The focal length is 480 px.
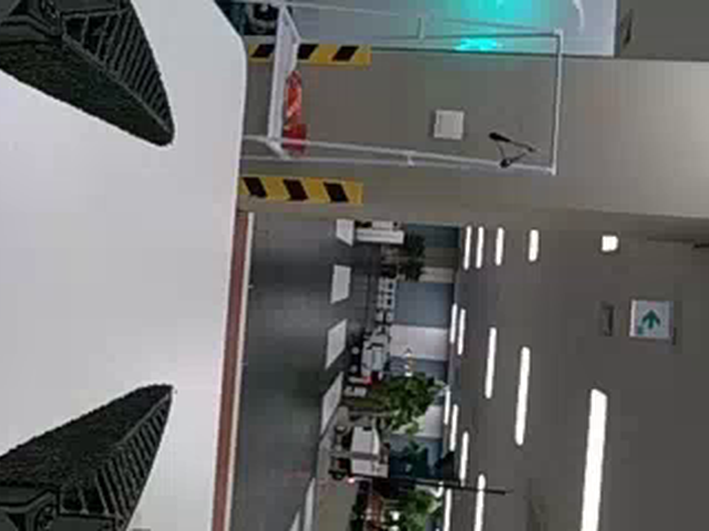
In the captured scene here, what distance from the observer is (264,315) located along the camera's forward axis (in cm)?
383.6

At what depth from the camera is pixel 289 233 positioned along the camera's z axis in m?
4.448

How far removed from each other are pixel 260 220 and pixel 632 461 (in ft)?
10.305

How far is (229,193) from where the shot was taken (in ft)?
1.940

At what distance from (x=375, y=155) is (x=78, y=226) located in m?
1.856

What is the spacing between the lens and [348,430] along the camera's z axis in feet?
27.618

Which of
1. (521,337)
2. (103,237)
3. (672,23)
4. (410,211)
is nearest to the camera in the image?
(103,237)

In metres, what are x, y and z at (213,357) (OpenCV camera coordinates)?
(-0.168, 0.110, 0.579)

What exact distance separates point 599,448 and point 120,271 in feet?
14.015

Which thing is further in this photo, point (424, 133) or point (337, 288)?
point (337, 288)

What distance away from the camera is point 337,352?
7769 millimetres

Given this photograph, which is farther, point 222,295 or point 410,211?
point 410,211

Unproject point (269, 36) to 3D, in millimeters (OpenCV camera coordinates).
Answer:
(-391, -1056, 2200)

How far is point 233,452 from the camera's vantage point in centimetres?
323.9

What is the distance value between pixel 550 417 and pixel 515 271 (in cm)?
271.6

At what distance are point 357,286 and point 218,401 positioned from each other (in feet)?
30.621

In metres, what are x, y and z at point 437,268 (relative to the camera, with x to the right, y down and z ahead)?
(2.281, 0.088, 13.106)

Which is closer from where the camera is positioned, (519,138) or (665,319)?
(519,138)

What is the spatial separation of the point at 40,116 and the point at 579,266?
16.140ft

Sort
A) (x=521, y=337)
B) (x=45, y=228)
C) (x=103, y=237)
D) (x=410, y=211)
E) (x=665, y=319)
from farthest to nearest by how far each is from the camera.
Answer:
(x=521, y=337) > (x=665, y=319) > (x=410, y=211) > (x=103, y=237) > (x=45, y=228)

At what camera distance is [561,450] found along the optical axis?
473.8 cm

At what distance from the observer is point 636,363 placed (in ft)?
10.920

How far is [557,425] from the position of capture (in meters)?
4.889
